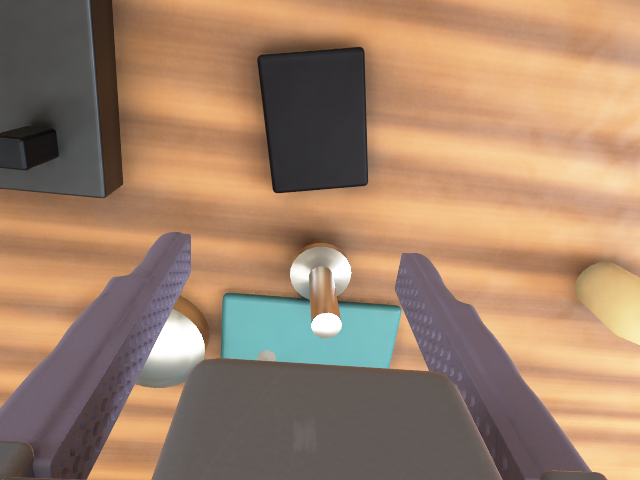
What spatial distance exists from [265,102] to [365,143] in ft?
0.206

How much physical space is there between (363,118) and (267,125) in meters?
0.056

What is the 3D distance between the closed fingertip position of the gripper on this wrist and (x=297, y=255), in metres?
0.107

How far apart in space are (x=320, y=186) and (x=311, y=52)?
0.076 m

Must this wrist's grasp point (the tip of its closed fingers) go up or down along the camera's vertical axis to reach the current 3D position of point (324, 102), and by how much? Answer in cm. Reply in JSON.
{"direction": "up", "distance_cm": 8.7}

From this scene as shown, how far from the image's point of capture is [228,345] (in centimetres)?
31.4

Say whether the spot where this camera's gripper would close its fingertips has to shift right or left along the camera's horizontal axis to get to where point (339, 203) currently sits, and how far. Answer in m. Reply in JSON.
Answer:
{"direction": "right", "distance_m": 0.022}

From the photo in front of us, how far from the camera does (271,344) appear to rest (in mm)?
316

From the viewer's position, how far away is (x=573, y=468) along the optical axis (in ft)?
0.261

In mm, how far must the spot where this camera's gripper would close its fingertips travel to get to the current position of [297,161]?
105

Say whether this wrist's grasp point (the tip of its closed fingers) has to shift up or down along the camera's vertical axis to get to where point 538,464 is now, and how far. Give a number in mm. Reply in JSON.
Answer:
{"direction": "down", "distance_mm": 33}

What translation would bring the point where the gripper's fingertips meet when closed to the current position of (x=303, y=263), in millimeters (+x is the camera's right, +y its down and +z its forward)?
(-1, 6, 105)

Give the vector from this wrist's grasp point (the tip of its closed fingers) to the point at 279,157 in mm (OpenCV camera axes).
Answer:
(-15, -58, 88)

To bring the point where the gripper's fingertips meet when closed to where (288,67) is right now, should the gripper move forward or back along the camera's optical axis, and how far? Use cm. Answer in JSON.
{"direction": "forward", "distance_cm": 6.8}

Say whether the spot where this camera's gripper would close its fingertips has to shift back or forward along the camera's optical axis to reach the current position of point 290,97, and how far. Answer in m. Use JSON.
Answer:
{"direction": "forward", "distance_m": 0.075}

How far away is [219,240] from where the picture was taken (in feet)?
0.951

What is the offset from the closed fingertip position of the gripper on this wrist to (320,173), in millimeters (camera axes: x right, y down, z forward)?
(9, -49, 93)

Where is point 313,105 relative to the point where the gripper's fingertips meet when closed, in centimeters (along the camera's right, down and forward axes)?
(0.5, -8.6, 7.7)

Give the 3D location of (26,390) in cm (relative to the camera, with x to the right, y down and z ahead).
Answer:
(-5.6, 2.9, 8.2)

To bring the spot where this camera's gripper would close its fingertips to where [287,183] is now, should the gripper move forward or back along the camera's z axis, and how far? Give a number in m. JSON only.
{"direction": "forward", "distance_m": 0.094}
